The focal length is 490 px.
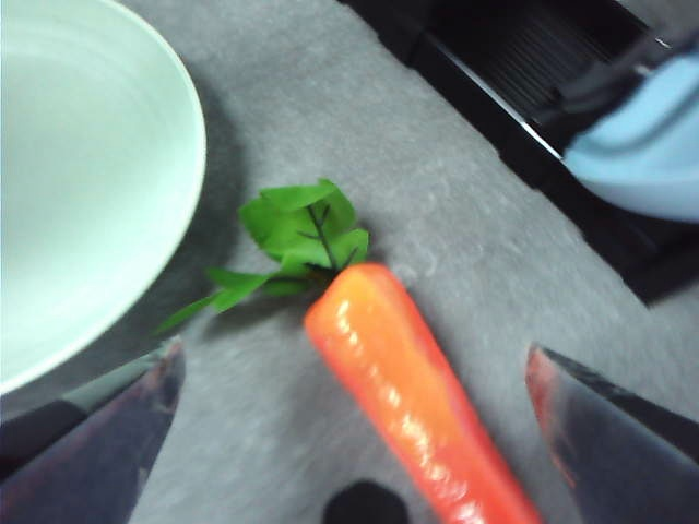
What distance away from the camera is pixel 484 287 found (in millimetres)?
223

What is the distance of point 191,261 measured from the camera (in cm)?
21.2

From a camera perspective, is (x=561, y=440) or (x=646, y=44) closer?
(x=561, y=440)

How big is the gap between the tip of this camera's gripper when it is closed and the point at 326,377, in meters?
0.069

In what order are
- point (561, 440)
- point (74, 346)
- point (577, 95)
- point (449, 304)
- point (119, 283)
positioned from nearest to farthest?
point (561, 440), point (74, 346), point (119, 283), point (449, 304), point (577, 95)

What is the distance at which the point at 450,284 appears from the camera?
0.727 feet

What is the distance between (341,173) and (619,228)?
0.428ft

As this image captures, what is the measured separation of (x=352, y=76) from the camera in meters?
0.264

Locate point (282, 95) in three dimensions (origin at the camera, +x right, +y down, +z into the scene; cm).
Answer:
(-3.9, -8.5, 25.3)

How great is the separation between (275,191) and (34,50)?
0.529 feet

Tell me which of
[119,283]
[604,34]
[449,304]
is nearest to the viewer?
[119,283]

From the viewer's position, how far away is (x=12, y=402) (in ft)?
0.596

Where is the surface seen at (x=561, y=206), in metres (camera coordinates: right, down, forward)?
(0.101, -0.027, 0.244)

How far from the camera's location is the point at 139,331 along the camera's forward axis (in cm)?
19.7

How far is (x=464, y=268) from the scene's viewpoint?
0.226 metres

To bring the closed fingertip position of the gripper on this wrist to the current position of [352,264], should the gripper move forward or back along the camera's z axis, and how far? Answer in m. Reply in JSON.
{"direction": "forward", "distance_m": 0.056}

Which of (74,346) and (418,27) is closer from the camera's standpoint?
(74,346)

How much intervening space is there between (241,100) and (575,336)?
0.638 ft

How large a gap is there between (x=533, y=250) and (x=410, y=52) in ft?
0.411

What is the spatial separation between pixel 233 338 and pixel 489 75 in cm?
18.9

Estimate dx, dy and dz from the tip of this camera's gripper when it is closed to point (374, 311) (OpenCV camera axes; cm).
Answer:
(0.6, -0.8, 3.8)

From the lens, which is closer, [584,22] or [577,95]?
[577,95]

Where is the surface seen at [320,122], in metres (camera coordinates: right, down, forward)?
(-0.019, -0.070, 0.249)

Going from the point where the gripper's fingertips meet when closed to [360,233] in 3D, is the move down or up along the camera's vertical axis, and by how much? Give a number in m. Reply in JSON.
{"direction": "up", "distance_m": 0.037}

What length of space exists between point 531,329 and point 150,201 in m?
0.174

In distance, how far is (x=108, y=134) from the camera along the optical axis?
0.750 feet

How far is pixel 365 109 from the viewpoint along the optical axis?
0.840 feet
